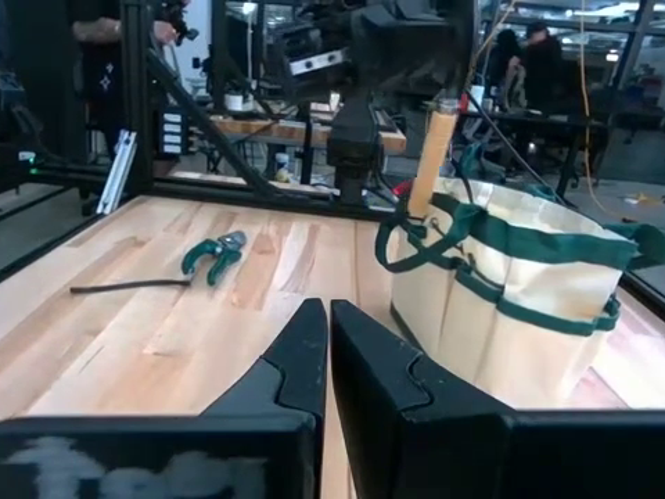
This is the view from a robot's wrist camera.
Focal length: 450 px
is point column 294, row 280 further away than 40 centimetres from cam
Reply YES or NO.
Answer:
YES.
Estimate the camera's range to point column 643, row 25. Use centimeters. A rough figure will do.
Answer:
420 centimetres.
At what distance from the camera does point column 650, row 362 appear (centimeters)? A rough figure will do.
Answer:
46 centimetres.
